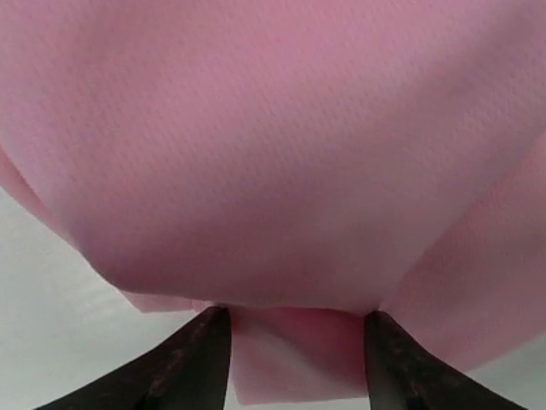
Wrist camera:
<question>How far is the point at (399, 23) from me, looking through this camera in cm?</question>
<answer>10.9 cm</answer>
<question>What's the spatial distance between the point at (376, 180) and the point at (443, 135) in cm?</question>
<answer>1.7 cm</answer>
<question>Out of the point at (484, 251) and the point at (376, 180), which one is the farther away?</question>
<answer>the point at (484, 251)</answer>
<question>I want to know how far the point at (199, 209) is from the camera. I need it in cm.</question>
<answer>11.7 cm</answer>
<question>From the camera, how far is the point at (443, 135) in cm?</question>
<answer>11.5 cm</answer>
